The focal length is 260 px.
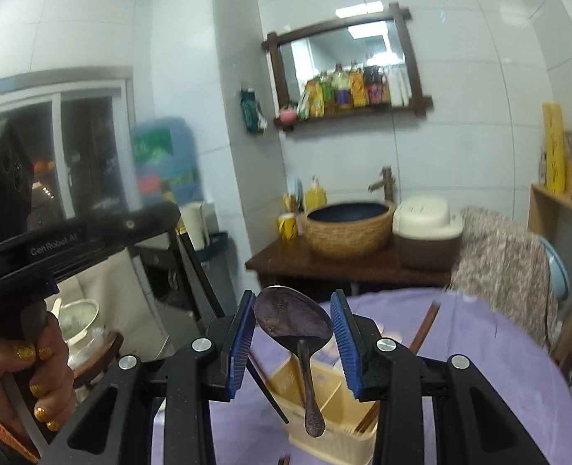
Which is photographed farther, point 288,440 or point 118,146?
point 118,146

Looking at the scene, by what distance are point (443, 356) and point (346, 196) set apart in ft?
3.137

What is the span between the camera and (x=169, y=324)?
45.23 inches

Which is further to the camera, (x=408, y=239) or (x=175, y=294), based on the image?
(x=175, y=294)

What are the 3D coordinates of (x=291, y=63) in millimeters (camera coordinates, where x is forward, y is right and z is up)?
(1126, 24, 884)

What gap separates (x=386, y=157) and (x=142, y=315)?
4.663 feet

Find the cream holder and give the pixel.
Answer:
(326, 416)

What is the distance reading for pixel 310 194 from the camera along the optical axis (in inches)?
48.94

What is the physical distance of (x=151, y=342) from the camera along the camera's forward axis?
1.125m

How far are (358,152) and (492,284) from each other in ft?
2.723

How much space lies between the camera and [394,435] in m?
0.040

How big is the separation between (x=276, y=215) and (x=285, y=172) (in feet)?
0.836

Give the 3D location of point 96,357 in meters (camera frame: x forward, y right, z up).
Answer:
(0.490, -0.521, -0.339)

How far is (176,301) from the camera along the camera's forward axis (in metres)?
1.073

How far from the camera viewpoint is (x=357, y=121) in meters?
1.085

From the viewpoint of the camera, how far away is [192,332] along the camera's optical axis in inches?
41.42

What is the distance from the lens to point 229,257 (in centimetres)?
118.1

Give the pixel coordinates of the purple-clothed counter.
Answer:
(514,372)

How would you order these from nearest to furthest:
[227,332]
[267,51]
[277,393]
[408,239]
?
[227,332] < [277,393] < [408,239] < [267,51]
